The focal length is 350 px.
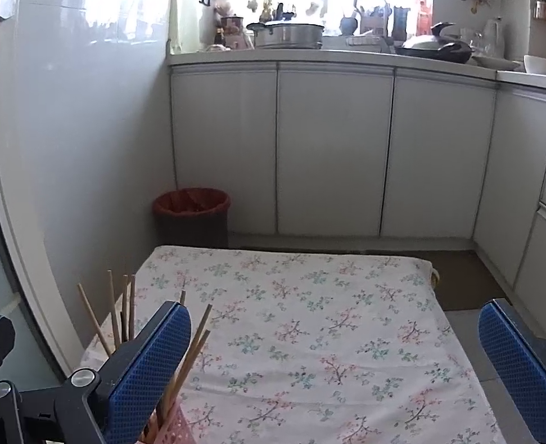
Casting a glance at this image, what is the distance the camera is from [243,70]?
3.619ft

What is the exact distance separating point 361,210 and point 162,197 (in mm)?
723

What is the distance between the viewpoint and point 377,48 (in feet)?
4.46

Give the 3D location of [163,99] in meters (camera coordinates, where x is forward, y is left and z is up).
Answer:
(1.122, 0.397, 0.416)

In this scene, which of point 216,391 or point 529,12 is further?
point 529,12

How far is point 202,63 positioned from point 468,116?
969 millimetres

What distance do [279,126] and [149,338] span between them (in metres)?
1.14

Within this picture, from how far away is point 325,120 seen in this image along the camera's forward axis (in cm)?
114.1

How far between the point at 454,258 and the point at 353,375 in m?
1.03

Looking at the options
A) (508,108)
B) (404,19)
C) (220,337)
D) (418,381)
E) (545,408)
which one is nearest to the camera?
(545,408)

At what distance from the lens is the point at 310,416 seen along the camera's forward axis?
0.40 metres

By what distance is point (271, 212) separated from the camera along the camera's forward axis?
4.305ft

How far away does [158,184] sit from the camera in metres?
1.16

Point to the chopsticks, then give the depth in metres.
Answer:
(121, 315), 0.329 metres

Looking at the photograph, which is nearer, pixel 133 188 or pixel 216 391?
pixel 216 391

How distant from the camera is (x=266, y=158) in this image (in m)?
1.23

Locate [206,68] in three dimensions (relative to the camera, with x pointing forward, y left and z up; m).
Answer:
(1.118, 0.251, 0.525)

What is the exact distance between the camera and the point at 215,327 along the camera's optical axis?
565 mm
